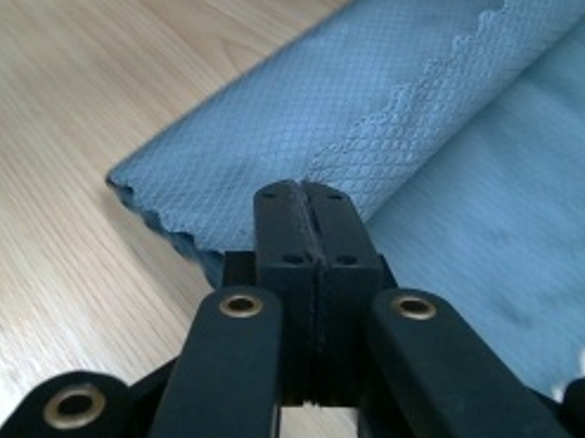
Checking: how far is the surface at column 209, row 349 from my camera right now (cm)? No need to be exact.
6

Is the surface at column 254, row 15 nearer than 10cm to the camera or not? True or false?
false

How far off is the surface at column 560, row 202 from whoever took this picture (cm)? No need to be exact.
16

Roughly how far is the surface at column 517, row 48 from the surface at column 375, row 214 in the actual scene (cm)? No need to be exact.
8

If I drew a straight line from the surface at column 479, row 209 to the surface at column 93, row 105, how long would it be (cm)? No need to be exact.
14

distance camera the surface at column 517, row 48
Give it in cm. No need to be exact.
18

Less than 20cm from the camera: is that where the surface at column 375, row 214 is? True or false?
true

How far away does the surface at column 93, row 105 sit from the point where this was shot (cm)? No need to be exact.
18

